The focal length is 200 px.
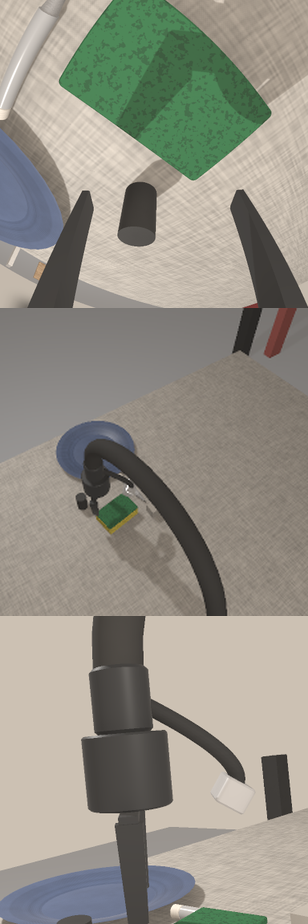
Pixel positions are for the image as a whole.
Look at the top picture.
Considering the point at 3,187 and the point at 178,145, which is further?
the point at 3,187

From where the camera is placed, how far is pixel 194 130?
0.373 ft

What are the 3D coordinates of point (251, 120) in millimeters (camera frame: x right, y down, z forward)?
(58, -20, 109)

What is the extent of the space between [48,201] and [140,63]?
0.169 m

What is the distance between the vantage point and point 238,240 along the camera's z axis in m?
0.247

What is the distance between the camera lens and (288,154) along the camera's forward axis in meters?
0.166

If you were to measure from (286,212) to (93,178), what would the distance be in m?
0.239

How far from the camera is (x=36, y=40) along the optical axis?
102mm

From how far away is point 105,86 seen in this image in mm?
100

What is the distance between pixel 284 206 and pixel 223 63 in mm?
206

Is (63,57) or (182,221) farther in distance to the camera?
(182,221)

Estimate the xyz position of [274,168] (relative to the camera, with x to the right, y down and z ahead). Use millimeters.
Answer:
(120, 14, 175)

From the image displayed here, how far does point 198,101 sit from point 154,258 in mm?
251

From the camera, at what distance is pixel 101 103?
105 mm

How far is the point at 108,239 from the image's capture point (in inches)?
9.73

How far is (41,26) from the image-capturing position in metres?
0.095

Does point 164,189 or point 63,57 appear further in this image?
point 164,189
